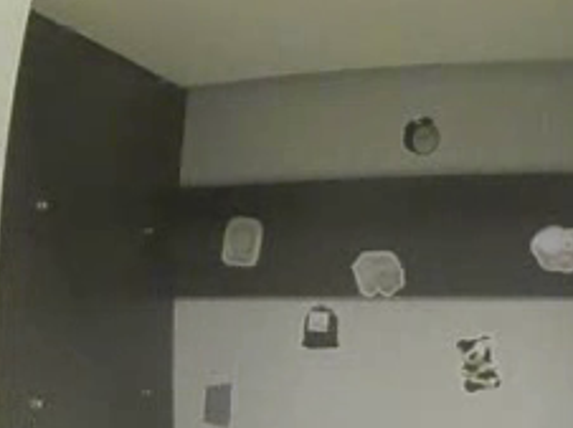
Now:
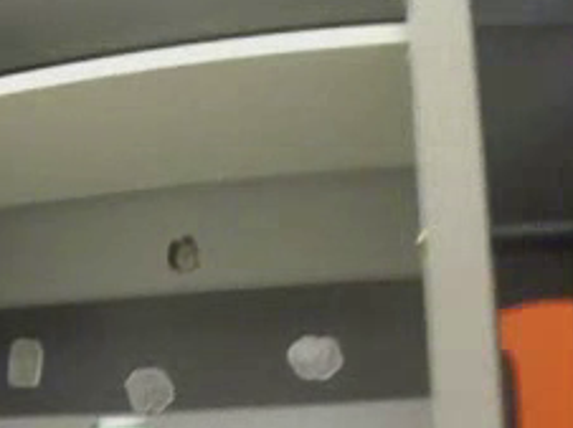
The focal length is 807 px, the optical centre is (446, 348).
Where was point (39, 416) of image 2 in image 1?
[252, 298]
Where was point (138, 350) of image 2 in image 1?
[367, 233]
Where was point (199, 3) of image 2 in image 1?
out of view
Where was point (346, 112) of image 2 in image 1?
out of view
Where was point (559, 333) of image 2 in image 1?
out of view
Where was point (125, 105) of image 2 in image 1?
out of view
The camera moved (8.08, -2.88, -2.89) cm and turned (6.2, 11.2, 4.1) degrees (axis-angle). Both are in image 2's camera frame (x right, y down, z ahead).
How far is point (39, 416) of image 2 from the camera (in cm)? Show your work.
In image 1: (252, 298)
Lens distortion: too large to triangulate
Estimated depth ≈ 77.4 cm
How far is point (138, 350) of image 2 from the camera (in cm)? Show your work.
In image 1: (367, 233)
Lens distortion: too large to triangulate
Estimated depth ≈ 79.3 cm
